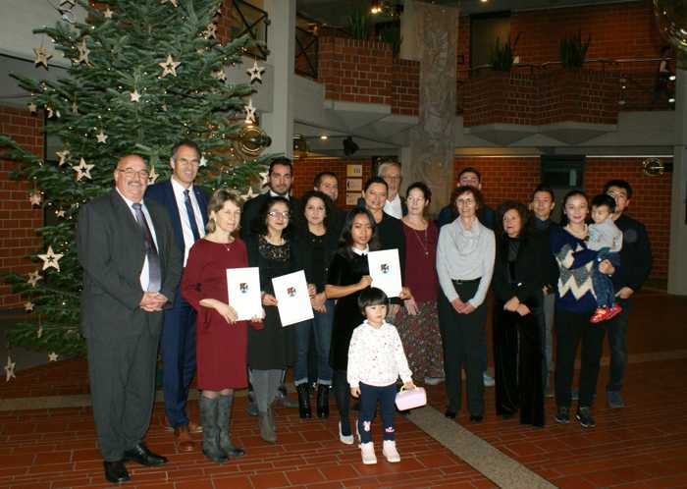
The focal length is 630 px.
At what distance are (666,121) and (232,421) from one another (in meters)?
12.7

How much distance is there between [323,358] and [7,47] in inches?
162

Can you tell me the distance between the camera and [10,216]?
9.80 metres

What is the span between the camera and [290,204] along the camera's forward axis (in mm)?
5203

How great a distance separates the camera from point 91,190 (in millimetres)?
4992

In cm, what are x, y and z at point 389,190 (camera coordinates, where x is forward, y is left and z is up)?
(601, -43, 51)

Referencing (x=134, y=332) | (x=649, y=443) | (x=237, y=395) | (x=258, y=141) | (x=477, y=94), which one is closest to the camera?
(x=134, y=332)

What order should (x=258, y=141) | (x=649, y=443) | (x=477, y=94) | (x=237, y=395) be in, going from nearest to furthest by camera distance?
(x=649, y=443) < (x=237, y=395) < (x=258, y=141) < (x=477, y=94)

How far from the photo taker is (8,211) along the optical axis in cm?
977

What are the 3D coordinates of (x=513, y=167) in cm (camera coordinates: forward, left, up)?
(1748, -469, 212)

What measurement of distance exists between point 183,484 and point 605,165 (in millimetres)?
15260

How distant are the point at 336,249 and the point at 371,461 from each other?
1.58m

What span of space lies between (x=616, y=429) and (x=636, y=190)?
1271 cm

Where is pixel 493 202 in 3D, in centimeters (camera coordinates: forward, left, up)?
(1777, -419, 117)

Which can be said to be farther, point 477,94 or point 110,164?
point 477,94

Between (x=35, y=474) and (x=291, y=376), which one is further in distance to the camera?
(x=291, y=376)

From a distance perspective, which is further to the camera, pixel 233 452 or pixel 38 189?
pixel 38 189

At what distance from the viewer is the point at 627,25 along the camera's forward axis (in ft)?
53.6

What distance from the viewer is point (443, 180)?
43.5ft

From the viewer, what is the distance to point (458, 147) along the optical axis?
51.6 feet

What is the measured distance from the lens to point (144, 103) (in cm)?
496

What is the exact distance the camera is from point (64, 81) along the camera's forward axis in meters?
5.04

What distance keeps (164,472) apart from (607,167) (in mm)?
15194
